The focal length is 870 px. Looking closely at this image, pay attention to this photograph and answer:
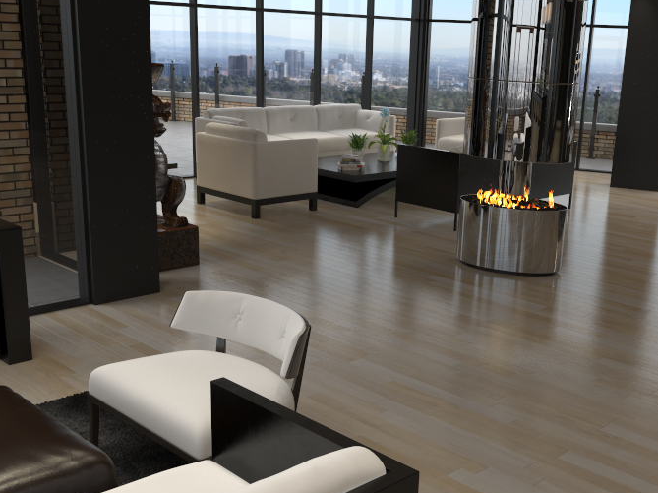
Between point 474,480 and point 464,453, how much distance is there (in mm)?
250

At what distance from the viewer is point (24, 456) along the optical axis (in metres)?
2.74

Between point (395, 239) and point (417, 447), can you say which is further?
point (395, 239)

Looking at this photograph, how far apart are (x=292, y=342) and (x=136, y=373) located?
0.67m

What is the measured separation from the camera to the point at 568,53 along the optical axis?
6.36 m

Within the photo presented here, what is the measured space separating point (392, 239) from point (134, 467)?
463 cm

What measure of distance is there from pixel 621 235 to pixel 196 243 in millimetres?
4152

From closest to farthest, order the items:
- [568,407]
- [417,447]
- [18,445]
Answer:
[18,445] < [417,447] < [568,407]

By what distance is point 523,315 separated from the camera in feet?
18.9

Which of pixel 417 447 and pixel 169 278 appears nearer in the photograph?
pixel 417 447

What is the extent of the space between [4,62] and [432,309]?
9.96ft

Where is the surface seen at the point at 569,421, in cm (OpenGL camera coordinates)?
(118, -85, -413)

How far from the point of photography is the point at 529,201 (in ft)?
22.3

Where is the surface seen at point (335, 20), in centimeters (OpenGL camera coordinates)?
(11, 309, -1212)

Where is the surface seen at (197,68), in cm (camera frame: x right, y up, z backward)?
(-157, 213, -1073)

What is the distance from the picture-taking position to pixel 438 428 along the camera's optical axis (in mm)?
4037

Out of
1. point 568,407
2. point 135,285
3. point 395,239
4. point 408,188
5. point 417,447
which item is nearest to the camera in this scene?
point 417,447

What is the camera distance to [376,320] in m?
5.61

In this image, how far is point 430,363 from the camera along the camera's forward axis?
4.87 metres

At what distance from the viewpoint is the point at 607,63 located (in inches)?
479

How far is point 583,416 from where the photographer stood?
13.7 ft

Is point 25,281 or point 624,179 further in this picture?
point 624,179

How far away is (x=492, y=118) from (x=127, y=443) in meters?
3.96
